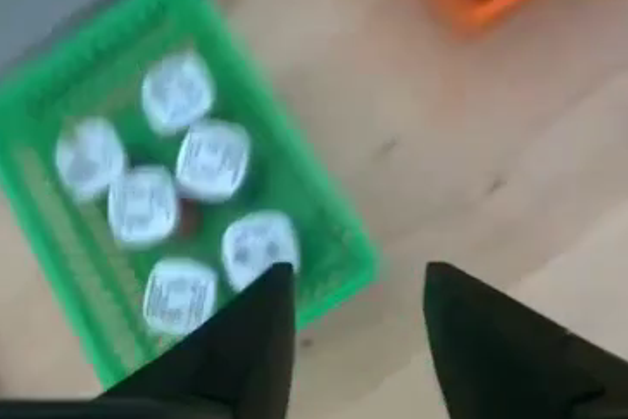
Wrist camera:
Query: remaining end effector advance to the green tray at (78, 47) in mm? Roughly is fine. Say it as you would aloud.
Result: one hundred forty-seven millimetres
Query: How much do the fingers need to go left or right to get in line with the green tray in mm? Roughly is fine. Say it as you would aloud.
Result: left by one hundred eight millimetres
